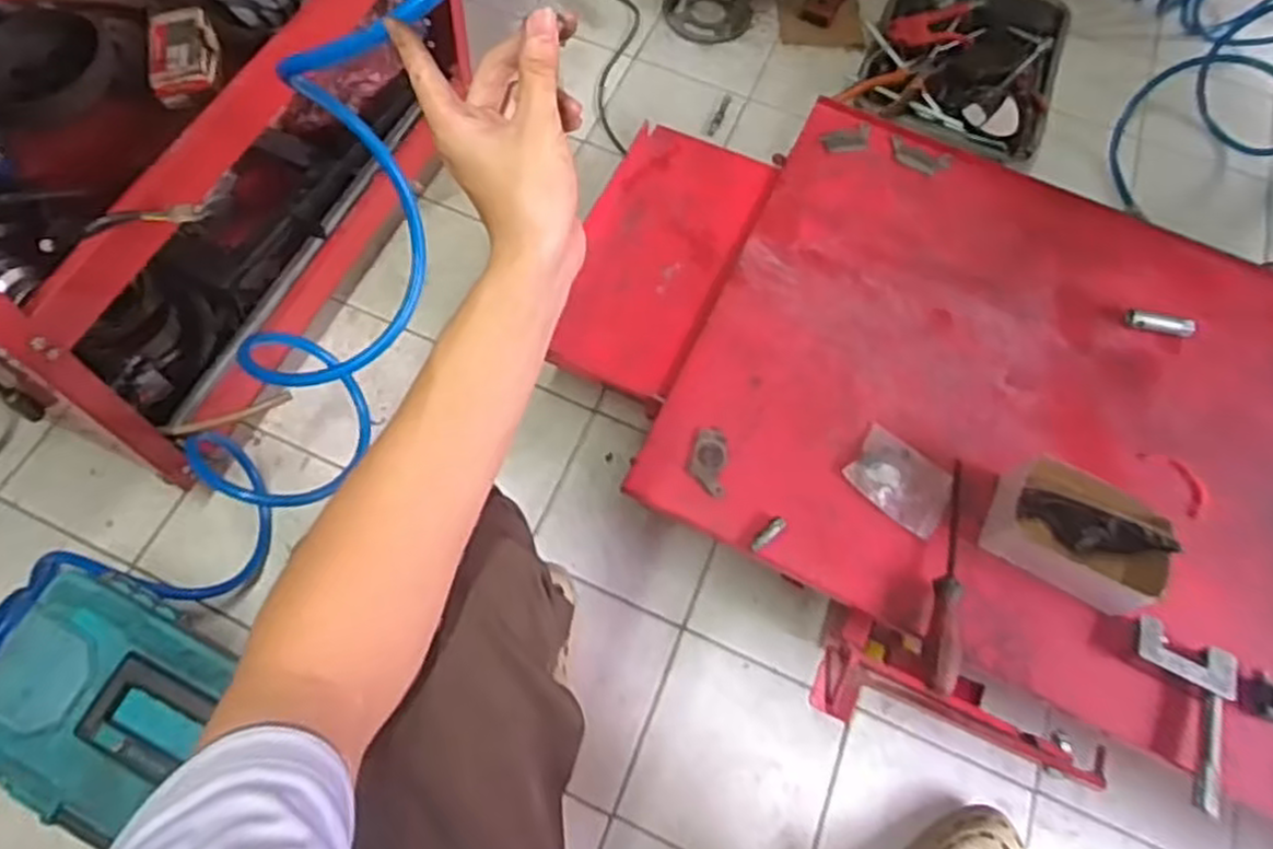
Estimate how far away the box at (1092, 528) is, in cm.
79.1
